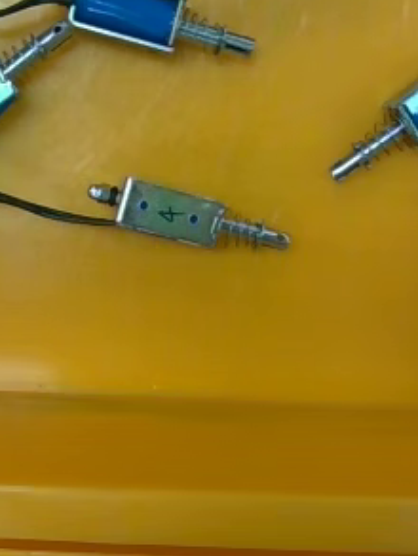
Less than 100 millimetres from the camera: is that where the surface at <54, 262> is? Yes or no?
No
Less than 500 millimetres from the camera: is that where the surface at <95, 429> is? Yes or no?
Yes
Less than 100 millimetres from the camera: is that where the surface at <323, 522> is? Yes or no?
No
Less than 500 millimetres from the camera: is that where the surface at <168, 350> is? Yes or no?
Yes
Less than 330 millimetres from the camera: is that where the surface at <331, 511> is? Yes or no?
Yes
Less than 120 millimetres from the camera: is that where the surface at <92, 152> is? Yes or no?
No
